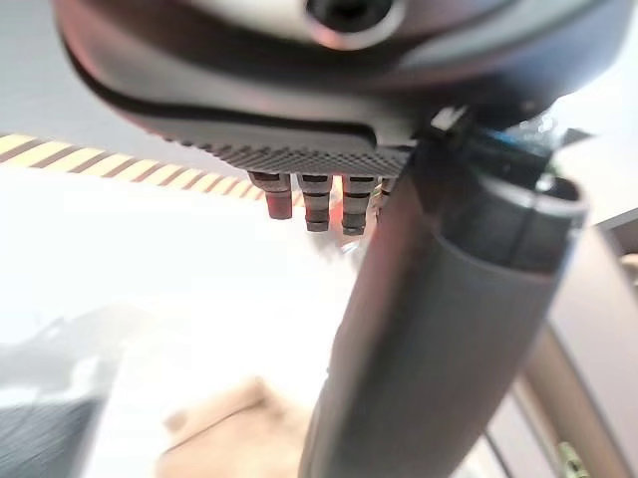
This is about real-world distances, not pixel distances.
distance from point 264,133 to point 424,364?
5.3 centimetres
How far would I have to move to get from point 487,219 to point 135,93 in a straight line?
6.3 centimetres
From this vantage point, how far off is point 577,237?
4.6 centimetres
How far from the camera would you say point 264,133 is?
6.1 centimetres
What's the camera depth reading for point 475,433?
5.6 centimetres
